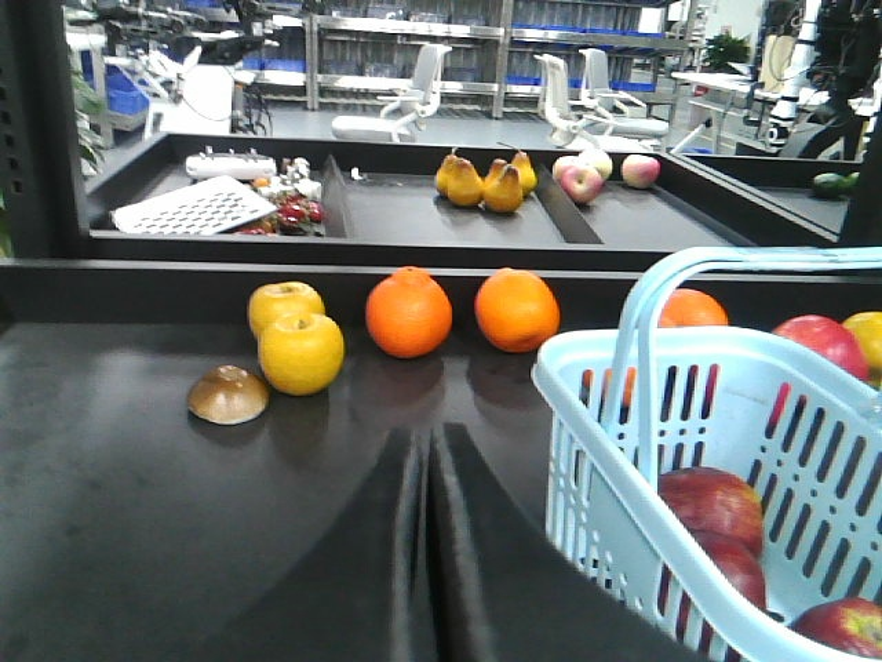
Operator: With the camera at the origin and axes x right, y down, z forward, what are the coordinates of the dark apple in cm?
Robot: (20.6, 15.7, 33.8)
